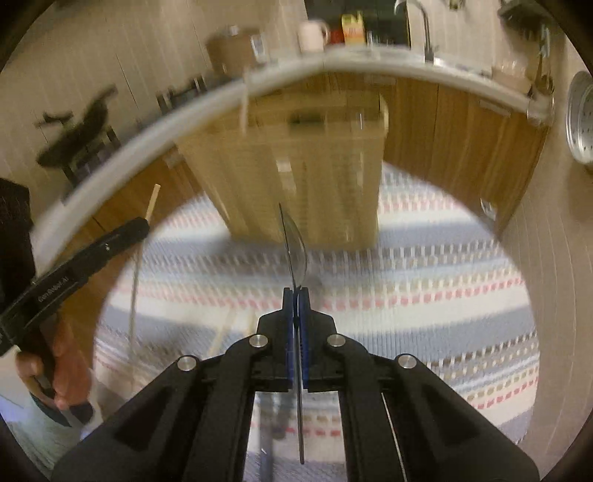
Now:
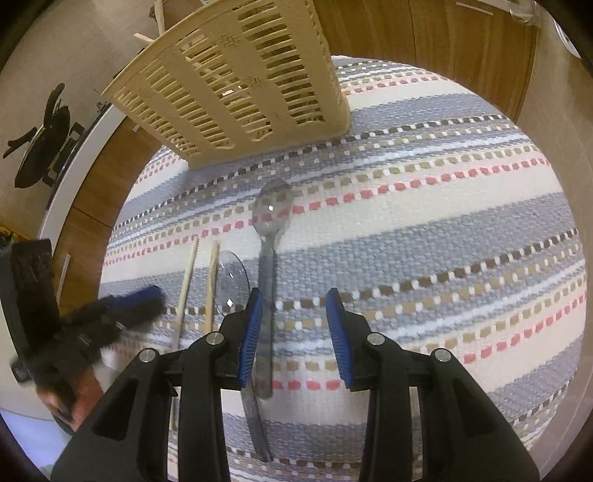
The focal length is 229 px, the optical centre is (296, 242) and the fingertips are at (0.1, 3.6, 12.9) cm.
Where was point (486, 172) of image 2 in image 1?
[469, 293]
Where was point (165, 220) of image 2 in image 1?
[199, 276]
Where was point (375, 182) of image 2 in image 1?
[388, 294]
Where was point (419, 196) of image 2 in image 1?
[416, 309]
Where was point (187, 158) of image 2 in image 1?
[232, 229]
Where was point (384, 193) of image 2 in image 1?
[392, 304]
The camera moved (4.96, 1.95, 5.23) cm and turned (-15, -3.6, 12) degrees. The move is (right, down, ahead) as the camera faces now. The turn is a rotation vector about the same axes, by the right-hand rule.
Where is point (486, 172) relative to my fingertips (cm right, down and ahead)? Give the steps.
In image 1: (469, 293)
Lens distortion: too large to triangulate
Depth ≈ 12.7 cm
Right of the camera ≈ 14.9 cm
Down from the camera ≈ -5.5 cm
Offset = (right, down, depth) - fingertips = (14.9, -5.5, 12.7) - (0.1, 3.6, 12.9) = (14.8, -9.1, -0.2) cm
Would the fingertips close on that exact spot? no
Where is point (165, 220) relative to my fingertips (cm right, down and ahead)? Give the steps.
In image 1: (199, 276)
Lens distortion: too large to triangulate
Depth ≈ 23.1 cm
Right of the camera ≈ -15.1 cm
Down from the camera ≈ -2.5 cm
Offset = (right, down, depth) - fingertips = (-15.1, -2.5, 23.1) - (0.1, 3.6, 12.9) = (-15.2, -6.1, 10.2) cm
Would the fingertips close on that exact spot? no
